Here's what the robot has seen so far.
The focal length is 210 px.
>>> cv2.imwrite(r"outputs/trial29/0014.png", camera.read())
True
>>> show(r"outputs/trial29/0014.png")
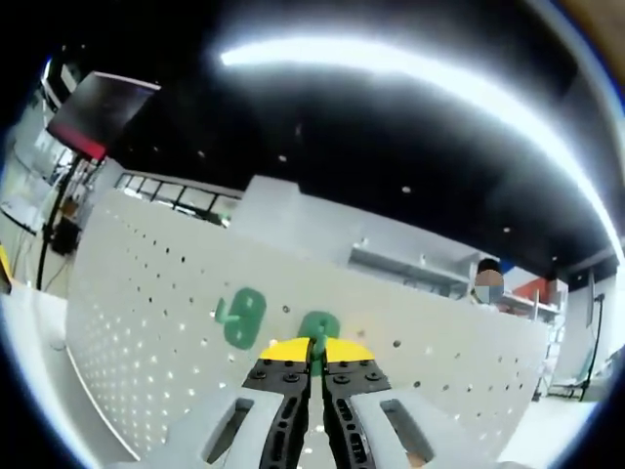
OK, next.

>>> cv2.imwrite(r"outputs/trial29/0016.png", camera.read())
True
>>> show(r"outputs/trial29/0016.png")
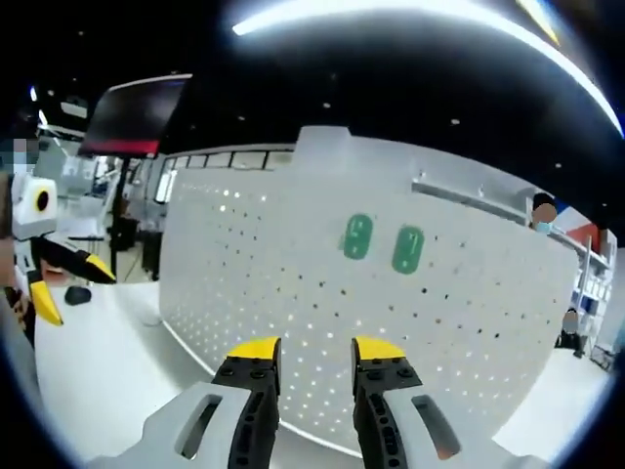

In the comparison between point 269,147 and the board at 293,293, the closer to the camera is the board at 293,293.
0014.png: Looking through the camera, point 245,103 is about 6 feet away.
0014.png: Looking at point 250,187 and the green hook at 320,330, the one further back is point 250,187.
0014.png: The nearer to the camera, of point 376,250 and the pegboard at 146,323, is the pegboard at 146,323.
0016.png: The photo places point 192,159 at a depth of 14 feet.
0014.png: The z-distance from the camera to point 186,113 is 7 feet.
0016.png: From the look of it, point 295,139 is 11 feet from the camera.
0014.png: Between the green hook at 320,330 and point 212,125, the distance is 10 feet.
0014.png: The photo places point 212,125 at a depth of 7 feet.
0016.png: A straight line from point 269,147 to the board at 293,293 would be 13 feet long.
